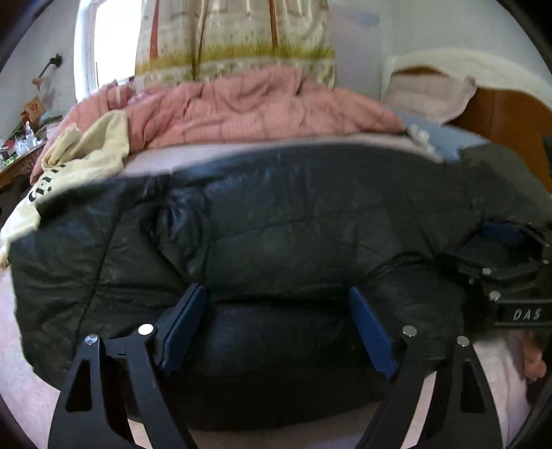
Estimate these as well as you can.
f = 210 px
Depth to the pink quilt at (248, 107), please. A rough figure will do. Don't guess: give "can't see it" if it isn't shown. 59cm
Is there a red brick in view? no
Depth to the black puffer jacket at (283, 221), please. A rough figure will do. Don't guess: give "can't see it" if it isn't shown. 13cm
